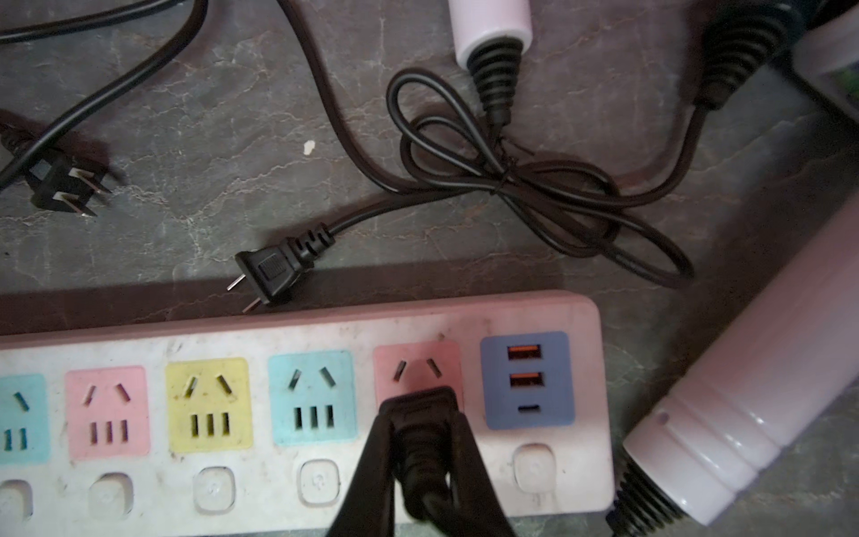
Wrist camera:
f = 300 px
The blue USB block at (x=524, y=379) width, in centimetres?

approximately 3.4 centimetres

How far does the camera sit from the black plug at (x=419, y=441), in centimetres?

approximately 8.0 centimetres

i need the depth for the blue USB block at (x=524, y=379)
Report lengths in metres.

approximately 0.118 metres

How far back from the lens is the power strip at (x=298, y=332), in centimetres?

approximately 12.0 centimetres

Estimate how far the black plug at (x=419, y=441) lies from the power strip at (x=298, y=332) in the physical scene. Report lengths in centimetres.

approximately 6.6 centimetres

